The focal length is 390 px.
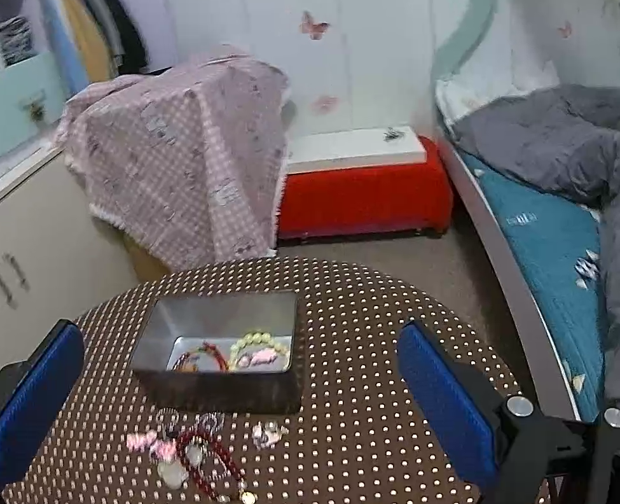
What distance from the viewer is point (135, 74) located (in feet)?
4.09

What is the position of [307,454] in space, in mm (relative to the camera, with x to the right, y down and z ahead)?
(4, 169, 299)

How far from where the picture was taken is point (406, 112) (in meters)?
1.67

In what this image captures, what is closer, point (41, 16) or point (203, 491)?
point (203, 491)

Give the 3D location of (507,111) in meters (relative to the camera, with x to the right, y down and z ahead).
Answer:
(0.776, -0.500, 1.294)

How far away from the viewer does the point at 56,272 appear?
95.6 centimetres

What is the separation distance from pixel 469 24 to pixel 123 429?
69.85 inches

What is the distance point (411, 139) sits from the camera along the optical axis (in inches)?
61.72

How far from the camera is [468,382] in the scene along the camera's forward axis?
0.271 feet

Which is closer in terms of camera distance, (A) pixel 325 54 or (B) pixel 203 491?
(B) pixel 203 491

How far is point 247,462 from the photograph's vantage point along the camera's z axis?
0.967 feet

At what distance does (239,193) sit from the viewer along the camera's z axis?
1056 mm

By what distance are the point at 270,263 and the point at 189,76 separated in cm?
92.0

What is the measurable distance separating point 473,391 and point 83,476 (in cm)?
35.2

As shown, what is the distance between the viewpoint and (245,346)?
39.2cm

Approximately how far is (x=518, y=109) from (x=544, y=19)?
572 mm

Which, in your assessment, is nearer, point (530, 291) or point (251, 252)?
point (530, 291)

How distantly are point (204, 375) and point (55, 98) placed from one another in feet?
3.91

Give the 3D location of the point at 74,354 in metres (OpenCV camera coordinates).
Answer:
(-0.064, 0.030, 0.092)

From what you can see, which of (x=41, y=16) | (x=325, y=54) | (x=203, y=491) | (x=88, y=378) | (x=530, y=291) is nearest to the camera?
(x=203, y=491)

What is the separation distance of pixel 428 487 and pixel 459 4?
1721 millimetres

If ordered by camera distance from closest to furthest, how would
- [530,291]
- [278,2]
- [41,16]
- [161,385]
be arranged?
[161,385], [530,291], [41,16], [278,2]

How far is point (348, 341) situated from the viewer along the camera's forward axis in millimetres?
394
